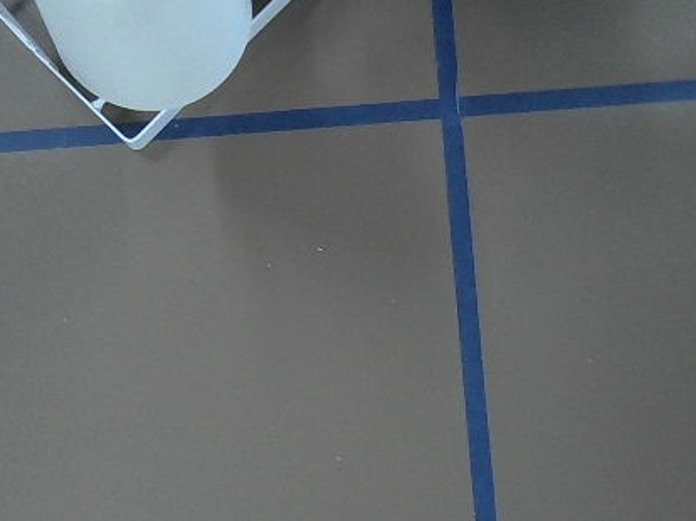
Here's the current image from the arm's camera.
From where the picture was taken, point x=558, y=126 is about 38.8 centimetres away.
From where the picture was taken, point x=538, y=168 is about 38.5 centimetres away.
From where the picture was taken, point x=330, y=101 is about 38.3 centimetres away.
